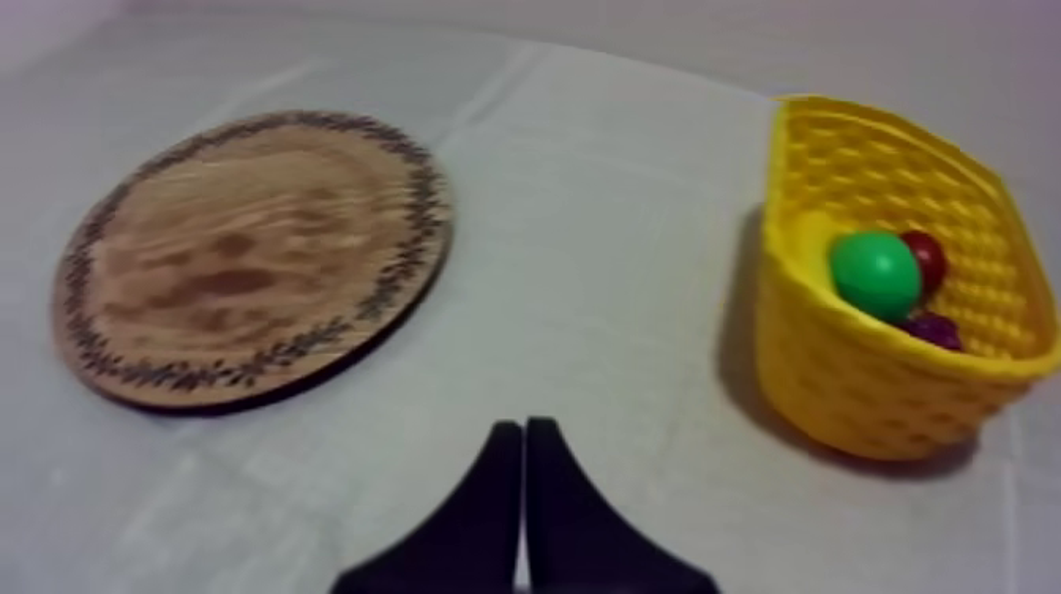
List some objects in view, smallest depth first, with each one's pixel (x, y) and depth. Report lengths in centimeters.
- yellow plastic basket: [851, 381], 25.1 cm
- purple toy grape: [937, 329], 30.6 cm
- green ball: [878, 274], 32.6 cm
- red ball: [930, 256], 35.7 cm
- round wooden board: [242, 263], 36.8 cm

